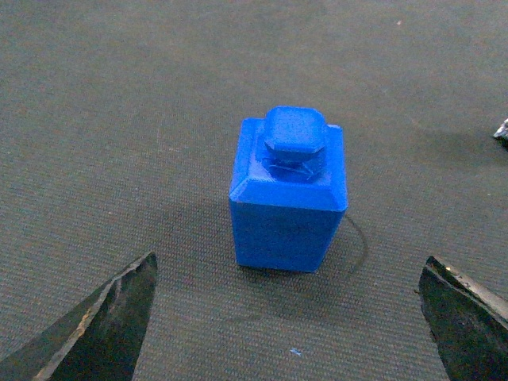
Give your best guess for how wide the blue bin @ (288, 194) is.
a. 9 centimetres
b. 2 centimetres
c. 17 centimetres
d. 5 centimetres
d

